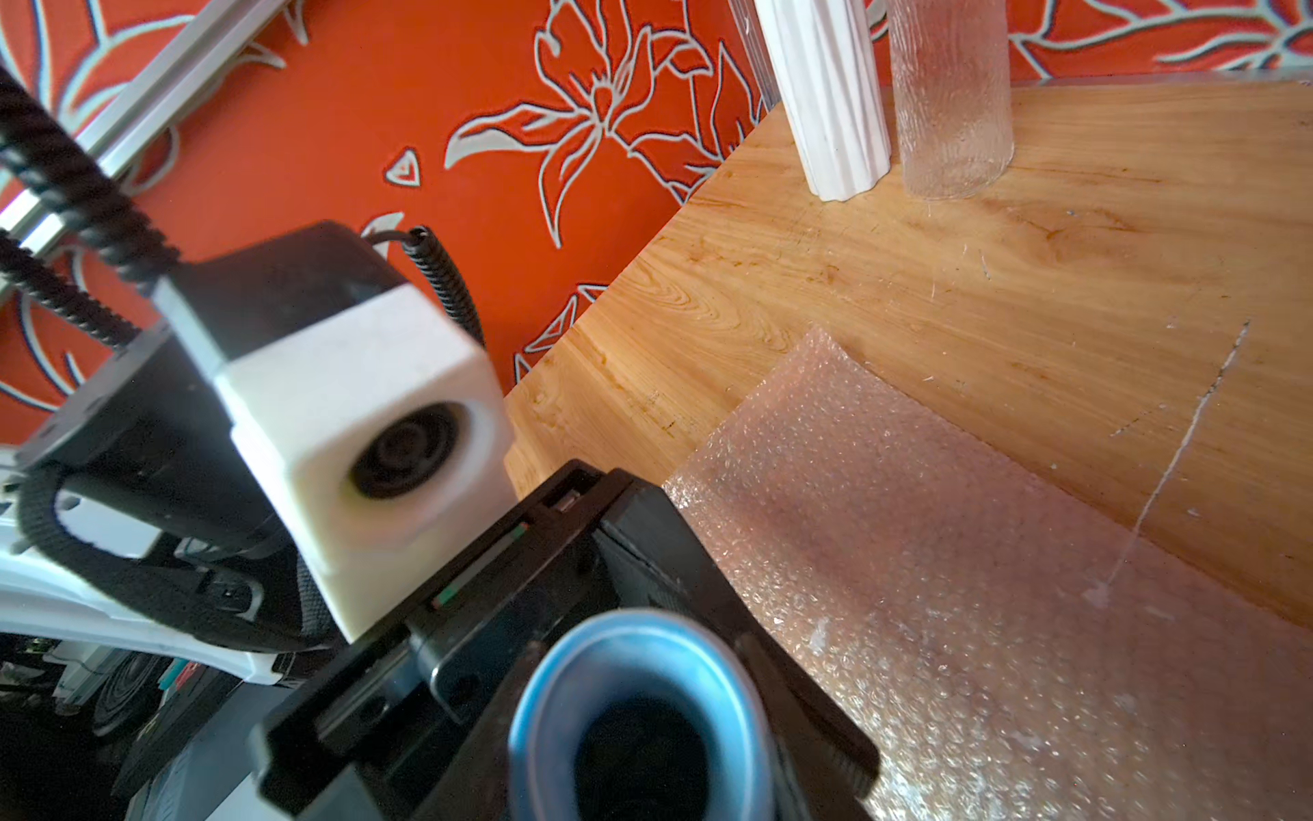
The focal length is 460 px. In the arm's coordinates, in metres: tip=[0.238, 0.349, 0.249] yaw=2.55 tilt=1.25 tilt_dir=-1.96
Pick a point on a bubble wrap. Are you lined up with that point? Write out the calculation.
Bubble wrap: pixel (995, 603)
Going straight down, the gripper lands at: (869, 776)
Error right in the image ≈ 0.087 m
Error up in the image ≈ 0.068 m
Image right, in the arm's axes = (cos(yaw), sin(yaw)) = (cos(2.55), sin(2.55)) = (-0.830, 0.558)
Image up, in the arm's axes = (-sin(yaw), cos(yaw)) = (-0.558, -0.830)
Move = error right × image right + error up × image up = 0.087 × (-0.830, 0.558) + 0.068 × (-0.558, -0.830) = (-0.110, -0.008) m
Target = tip + move = (0.238, 0.349) + (-0.110, -0.008) = (0.128, 0.341) m
Distance to move = √((-0.110)² + (-0.008)²) = 0.110 m
Lined up (within 0.02 m)? 0.110 ≥ 0.02, so no
